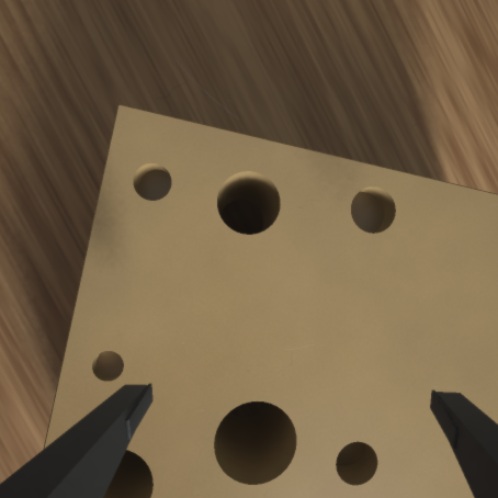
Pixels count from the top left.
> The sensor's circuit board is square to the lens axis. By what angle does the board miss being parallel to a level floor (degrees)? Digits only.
4
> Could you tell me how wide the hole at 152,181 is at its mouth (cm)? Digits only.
1.3
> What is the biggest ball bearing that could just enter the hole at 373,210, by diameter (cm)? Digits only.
1.7
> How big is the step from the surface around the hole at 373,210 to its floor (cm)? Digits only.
1.1
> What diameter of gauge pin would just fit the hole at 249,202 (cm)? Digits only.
2.2
